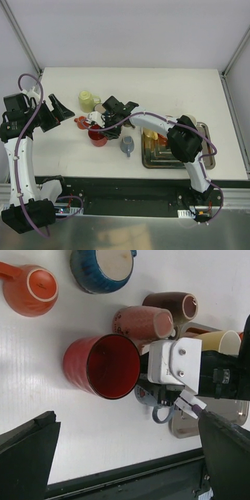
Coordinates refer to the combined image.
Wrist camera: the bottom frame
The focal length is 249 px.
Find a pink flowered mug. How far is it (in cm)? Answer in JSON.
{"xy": [142, 323], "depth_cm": 37.1}
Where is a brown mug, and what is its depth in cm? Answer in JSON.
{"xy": [174, 304], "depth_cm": 40.7}
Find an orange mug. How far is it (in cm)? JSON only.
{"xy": [29, 289], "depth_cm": 28.0}
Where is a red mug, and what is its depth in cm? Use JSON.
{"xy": [103, 366], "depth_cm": 41.2}
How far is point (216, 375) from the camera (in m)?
0.287
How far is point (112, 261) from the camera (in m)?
0.333
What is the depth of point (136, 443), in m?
0.487
